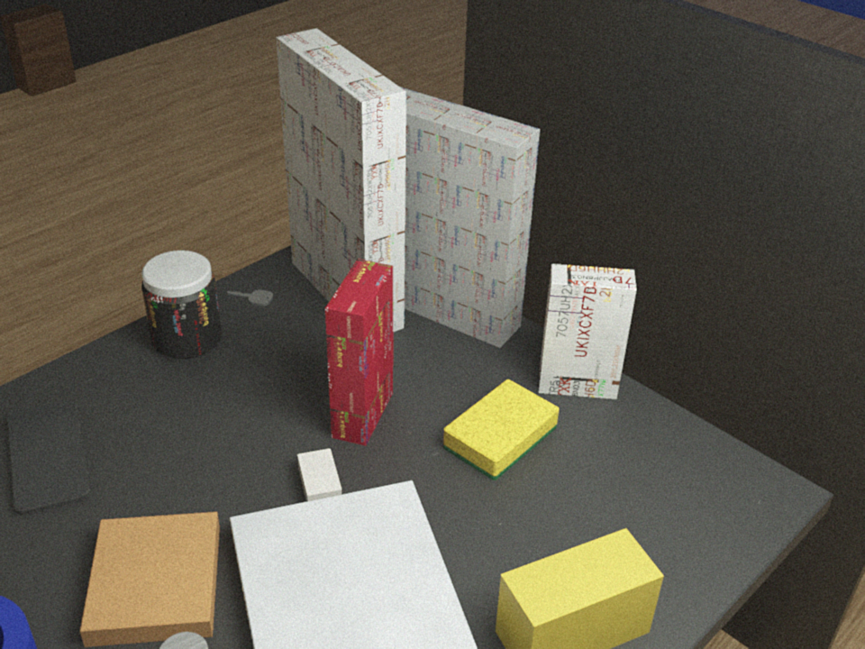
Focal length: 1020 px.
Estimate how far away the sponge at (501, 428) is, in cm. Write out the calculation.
Actual span: about 7.6 cm
Edge pixels: (478, 402), (524, 454)
Span in pixels = sqrt((524 - 478)^2 + (454 - 402)^2) = 69 px
Distance = focal length * actual span / span in pixels = 1020 * 7.6 / 69 = 112.3 cm
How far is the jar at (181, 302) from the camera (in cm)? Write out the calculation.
Actual span: about 12.3 cm
Edge pixels: (172, 252), (191, 357)
Span in pixels = sqrt((191 - 172)^2 + (357 - 252)^2) = 107 px
Distance = focal length * actual span / span in pixels = 1020 * 12.3 / 107 = 117.3 cm
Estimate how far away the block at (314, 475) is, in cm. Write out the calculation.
Actual span: about 3.5 cm
Edge pixels: (301, 478), (335, 471)
Span in pixels = sqrt((335 - 301)^2 + (478 - 471)^2) = 35 px
Distance = focal length * actual span / span in pixels = 1020 * 3.5 / 35 = 102.0 cm
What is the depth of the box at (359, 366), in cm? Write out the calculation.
Actual span: about 19.8 cm
Edge pixels: (359, 259), (359, 443)
Span in pixels = 443 - 259 = 184 px
Distance = focal length * actual span / span in pixels = 1020 * 19.8 / 184 = 109.8 cm
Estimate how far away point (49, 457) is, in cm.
106.0
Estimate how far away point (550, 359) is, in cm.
113.8
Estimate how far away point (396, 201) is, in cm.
114.2
